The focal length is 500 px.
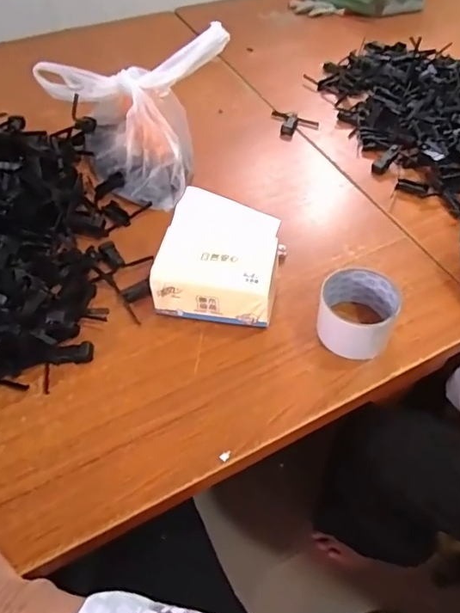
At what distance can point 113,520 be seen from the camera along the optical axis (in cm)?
46.4

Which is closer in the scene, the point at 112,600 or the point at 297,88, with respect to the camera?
the point at 112,600

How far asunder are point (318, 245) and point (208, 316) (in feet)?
0.603

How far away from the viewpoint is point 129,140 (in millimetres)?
684

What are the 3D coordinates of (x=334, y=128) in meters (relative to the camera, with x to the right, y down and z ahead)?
(0.176, -0.300, 0.814)

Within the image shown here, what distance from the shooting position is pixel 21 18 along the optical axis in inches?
39.39

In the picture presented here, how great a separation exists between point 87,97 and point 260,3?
63.7cm

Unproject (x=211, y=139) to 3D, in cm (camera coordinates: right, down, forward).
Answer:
(-2.8, -27.3, 80.1)

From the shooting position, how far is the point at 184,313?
0.585 metres

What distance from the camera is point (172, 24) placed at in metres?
1.073

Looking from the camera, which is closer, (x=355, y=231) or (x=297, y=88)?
(x=355, y=231)

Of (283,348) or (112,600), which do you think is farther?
(283,348)

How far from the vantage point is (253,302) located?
1.779 ft

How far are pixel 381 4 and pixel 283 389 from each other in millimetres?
936

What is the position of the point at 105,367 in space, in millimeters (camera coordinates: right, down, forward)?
(-132, 63, 557)

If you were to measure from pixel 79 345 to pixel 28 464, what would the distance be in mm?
126

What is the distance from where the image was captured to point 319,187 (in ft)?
2.397

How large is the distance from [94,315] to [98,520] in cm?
22.2

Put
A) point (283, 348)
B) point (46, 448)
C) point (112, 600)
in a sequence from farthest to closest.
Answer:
point (283, 348), point (46, 448), point (112, 600)

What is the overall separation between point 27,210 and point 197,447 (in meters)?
0.367

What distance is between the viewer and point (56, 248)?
641mm

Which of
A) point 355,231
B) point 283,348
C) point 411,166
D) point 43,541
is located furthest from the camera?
point 411,166

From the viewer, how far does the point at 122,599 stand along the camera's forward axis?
383mm
